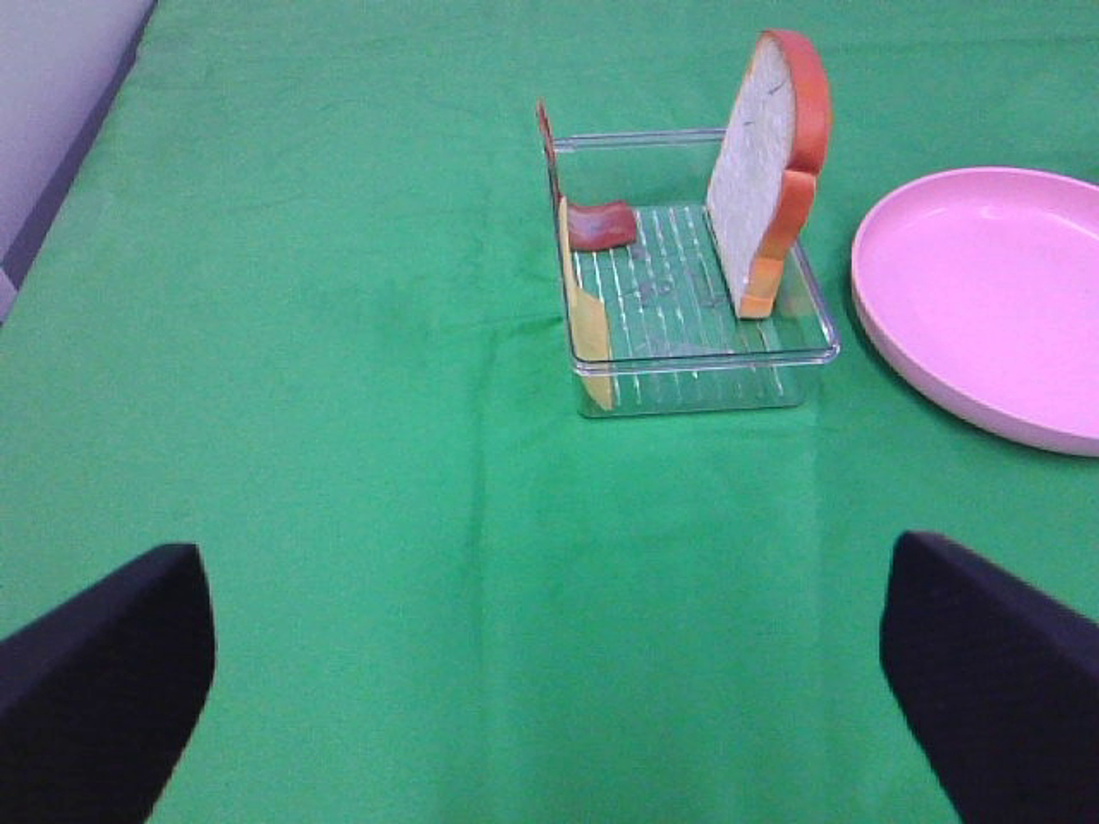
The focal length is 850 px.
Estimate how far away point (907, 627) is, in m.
0.115
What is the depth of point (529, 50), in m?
0.685
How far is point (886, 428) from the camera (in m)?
0.443
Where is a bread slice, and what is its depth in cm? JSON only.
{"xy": [768, 163], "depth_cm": 43.7}
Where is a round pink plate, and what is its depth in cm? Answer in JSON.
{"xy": [974, 261], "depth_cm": 51.4}
